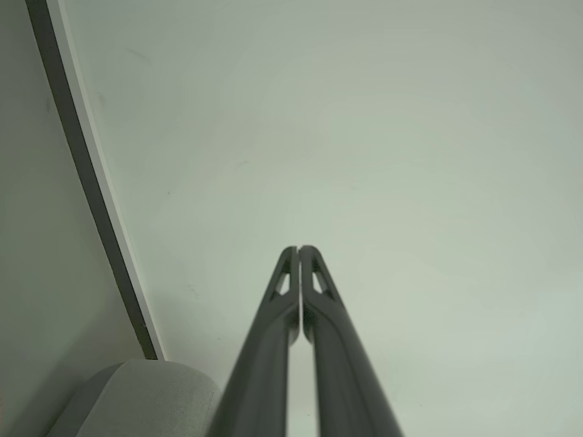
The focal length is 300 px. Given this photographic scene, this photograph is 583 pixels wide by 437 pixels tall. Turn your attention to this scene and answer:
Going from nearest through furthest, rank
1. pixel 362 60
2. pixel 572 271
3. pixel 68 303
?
pixel 362 60
pixel 68 303
pixel 572 271

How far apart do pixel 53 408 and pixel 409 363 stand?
36.64 inches

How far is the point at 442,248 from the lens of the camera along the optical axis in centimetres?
71.0

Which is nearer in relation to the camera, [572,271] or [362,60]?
[362,60]

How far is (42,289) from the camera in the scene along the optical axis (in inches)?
21.97

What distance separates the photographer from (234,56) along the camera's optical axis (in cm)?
54.3

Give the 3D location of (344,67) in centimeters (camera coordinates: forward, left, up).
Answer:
(54.5, -9.6, 27.5)

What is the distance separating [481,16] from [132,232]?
841 mm

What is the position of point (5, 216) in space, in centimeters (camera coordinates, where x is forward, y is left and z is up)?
(48.4, 48.7, 0.4)

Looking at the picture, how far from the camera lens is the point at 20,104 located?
20.10 inches

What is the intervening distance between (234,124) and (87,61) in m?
0.296

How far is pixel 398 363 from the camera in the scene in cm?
90.5

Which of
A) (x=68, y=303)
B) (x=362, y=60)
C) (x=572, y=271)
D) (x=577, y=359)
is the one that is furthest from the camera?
(x=577, y=359)

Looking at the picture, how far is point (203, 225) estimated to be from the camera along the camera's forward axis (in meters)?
0.704

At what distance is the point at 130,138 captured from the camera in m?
0.616

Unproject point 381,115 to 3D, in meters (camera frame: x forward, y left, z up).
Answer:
(0.581, -0.175, 0.201)

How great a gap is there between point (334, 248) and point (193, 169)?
37.3cm

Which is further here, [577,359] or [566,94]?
[577,359]

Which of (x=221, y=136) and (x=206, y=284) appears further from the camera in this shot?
(x=206, y=284)

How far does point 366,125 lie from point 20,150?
0.639 m

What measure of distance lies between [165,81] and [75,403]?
2.207ft

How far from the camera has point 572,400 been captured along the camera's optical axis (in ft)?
3.195

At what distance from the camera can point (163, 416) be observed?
53.9cm
